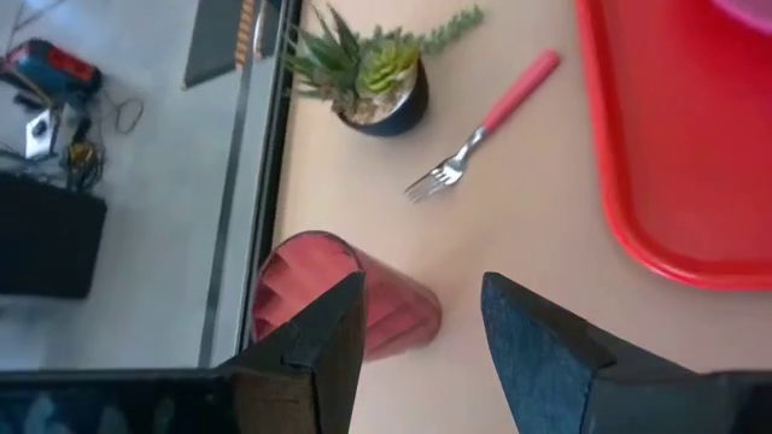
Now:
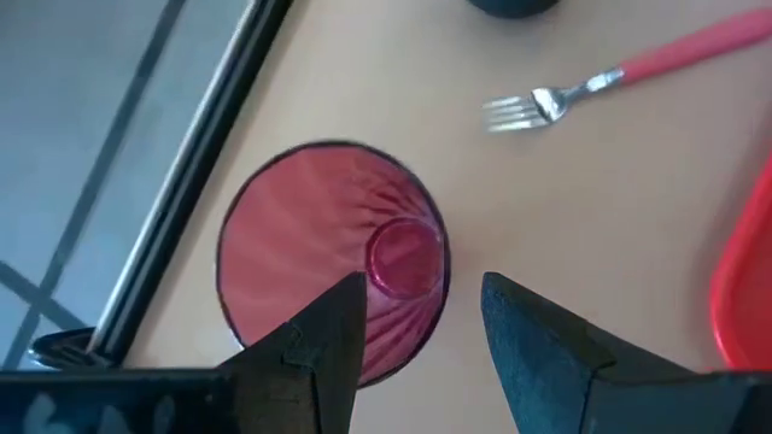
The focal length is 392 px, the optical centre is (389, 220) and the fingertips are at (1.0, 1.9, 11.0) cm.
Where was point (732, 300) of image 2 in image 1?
[632, 228]
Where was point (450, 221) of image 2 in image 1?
[423, 277]
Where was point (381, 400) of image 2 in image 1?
out of view
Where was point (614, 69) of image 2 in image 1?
[478, 127]
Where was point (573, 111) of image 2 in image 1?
[468, 167]
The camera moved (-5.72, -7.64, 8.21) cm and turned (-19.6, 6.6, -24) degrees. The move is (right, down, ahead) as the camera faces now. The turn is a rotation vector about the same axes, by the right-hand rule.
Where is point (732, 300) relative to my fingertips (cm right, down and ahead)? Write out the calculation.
Match in image 1: (632, 228)
Lens distortion: small
With the camera's turn undone = (632, 228) rotated by (19.6, -6.6, 24) degrees = (581, 184)
Disparity in x = 581 - 732 = -151 px
Pixels from centre = 581 - 389 = 192 px
Depth = (focal length · move right - pixels from centre · move ahead) / disparity = (392 · (-5.72) - 192 · 8.21) / (-151) = (-2242.24 - 1576.32) / (-151) = -3818.56 / (-151) = 25.3 cm
Right of the camera ≈ 22.5 cm
Down from the camera ≈ 5.2 cm
From the fingertips = (right, down, depth) - fingertips = (22.5, 5.2, 25.3) - (1.0, 1.9, 11.0) = (21.5, 3.3, 14.3) cm
If I closed now, would that point be between the fingertips? no
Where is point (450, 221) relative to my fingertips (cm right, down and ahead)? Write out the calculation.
Match in image 1: (423, 277)
Lens distortion: small
With the camera's turn undone = (423, 277) rotated by (19.6, -6.6, 24) degrees = (381, 145)
Disparity in y = 145 - 221 = -76 px
Pixels from centre = 145 - 220 = -75 px
Depth = (focal length · move down - pixels from centre · move ahead) / disparity = (392 · (-7.64) - (-75) · 8.21) / (-76) = (-2994.88 - (-615.75)) / (-76) = -2379.13 / (-76) = 31.3 cm
Right of the camera = (x - centre x) · depth / focal length = (450 - 389) · 31.3 / 392 = 4.9 cm
Down from the camera = (y - centre y) · depth / focal length = (221 - 220) · 31.3 / 392 = 0.1 cm
From the fingertips = (right, down, depth) - fingertips = (4.9, 0.1, 31.3) - (1.0, 1.9, 11.0) = (3.9, -1.8, 20.3) cm
If I closed now, would that point be between the fingertips? no
